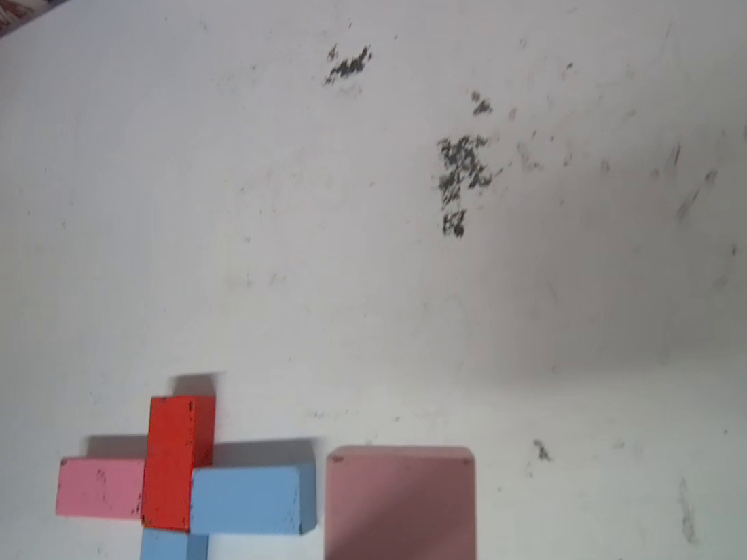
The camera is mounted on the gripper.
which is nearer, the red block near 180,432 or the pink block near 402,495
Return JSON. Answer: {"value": "pink block"}
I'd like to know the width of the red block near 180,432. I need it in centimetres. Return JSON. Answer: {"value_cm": 3.3}
